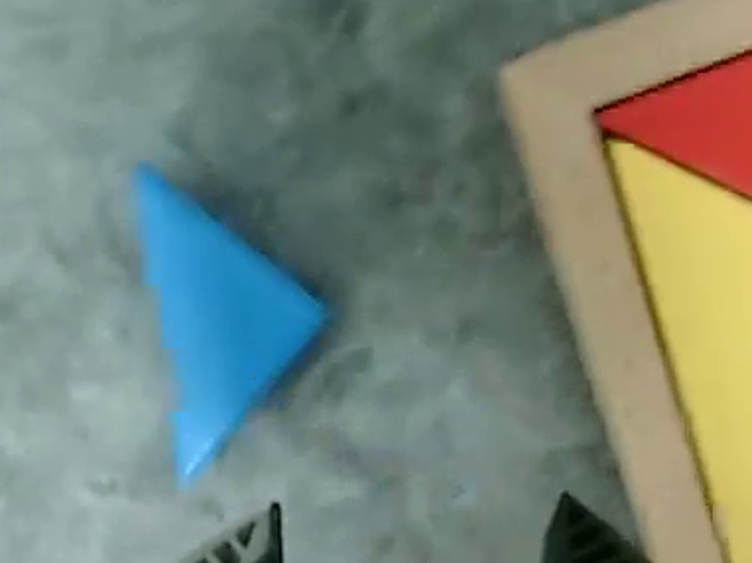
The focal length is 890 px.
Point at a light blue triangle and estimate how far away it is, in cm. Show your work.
Location: (221, 312)
Opposite edges: (159, 324), (319, 298)
Span in pixels = sqrt((319 - 159)**2 + (324 - 298)**2) = 162 px
Actual span ~ 2.4 cm
Depth = focal length * actual span / span in pixels = 890 * 2.4 / 162 = 13.2 cm
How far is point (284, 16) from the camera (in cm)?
12.7
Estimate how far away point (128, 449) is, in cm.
14.5
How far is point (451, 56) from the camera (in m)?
0.128
